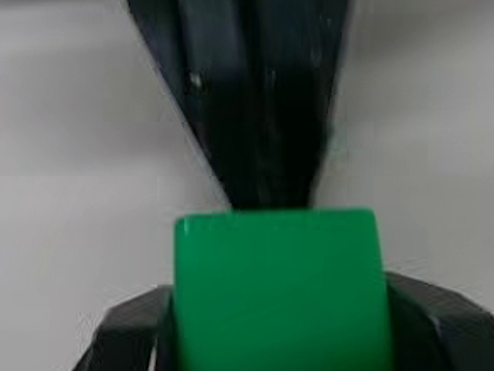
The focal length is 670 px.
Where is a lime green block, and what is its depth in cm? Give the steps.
Pixel: (281, 299)
Endpoints: (179, 332), (390, 325)
Size in the image = √((390 - 179)² + (332 - 325)²) = 211 px
Physical size ≈ 2.6 cm
Depth = focal length × physical size / size in the image = 670 × 2.6 / 211 = 8.3 cm
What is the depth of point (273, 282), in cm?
8.3
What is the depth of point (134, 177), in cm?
11.9
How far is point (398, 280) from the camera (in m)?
0.089
